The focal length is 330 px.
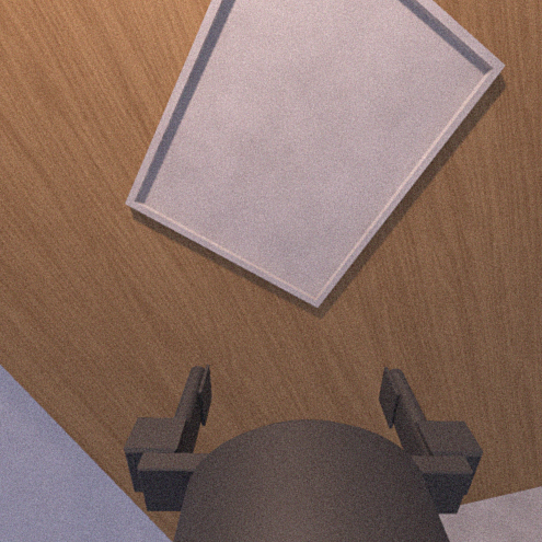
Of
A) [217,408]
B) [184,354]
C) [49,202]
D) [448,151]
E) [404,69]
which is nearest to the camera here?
[404,69]

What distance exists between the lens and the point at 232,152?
359mm

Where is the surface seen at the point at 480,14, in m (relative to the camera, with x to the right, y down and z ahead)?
(0.194, -0.237, 0.308)

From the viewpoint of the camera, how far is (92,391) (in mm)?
508

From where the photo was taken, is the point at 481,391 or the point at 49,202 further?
the point at 481,391

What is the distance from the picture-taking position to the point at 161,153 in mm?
360

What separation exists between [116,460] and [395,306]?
528 mm

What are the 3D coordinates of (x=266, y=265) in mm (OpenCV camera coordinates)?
(-5, -7, 414)

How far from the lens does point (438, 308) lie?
443 millimetres

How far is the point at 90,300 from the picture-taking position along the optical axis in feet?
1.446

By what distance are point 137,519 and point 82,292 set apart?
6.369 feet

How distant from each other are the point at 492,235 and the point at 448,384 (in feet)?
0.779

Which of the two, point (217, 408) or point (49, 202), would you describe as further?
point (217, 408)

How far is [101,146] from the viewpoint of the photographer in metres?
0.360

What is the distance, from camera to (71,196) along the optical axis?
0.383 meters

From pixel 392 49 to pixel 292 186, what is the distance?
158 millimetres

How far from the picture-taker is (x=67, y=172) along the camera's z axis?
0.372m

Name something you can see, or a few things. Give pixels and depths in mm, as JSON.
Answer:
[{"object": "tray", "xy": [307, 117], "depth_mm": 344}]
